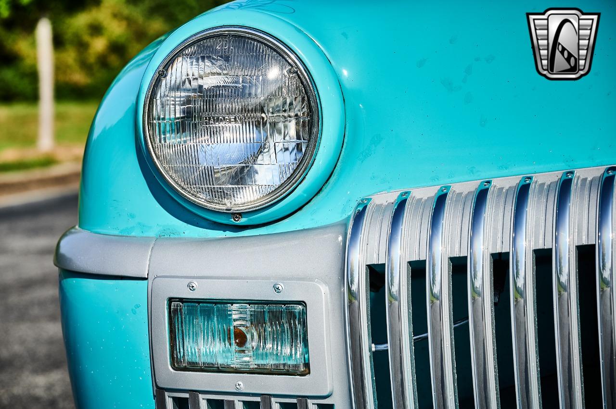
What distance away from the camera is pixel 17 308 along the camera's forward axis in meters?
4.20

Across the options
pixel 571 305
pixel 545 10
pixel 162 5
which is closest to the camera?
pixel 571 305

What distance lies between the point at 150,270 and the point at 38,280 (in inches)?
153

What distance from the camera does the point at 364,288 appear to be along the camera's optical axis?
1155 millimetres

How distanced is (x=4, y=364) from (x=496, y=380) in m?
2.93

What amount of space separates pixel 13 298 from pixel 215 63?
12.1ft

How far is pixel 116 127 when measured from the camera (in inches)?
54.3

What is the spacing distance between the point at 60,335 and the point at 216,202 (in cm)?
281

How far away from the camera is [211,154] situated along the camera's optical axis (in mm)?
1268

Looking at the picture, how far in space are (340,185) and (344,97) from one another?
165 mm

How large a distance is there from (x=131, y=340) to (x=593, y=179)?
88 cm

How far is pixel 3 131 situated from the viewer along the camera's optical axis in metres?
17.5

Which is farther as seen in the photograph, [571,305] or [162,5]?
[162,5]

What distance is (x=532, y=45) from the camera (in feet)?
4.14

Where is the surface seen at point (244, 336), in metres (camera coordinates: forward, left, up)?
(1.23, 0.12, -0.24)

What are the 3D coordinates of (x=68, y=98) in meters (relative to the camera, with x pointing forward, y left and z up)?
(22.81, 8.07, 3.56)

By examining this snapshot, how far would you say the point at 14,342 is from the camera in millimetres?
3652

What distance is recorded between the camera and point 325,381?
118cm

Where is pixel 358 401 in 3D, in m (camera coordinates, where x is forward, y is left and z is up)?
(1.17, -0.09, -0.34)

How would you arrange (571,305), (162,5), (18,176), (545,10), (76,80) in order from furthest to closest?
1. (76,80)
2. (162,5)
3. (18,176)
4. (545,10)
5. (571,305)

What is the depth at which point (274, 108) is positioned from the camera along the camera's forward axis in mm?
1248

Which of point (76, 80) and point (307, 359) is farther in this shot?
point (76, 80)

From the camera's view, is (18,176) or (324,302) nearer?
(324,302)
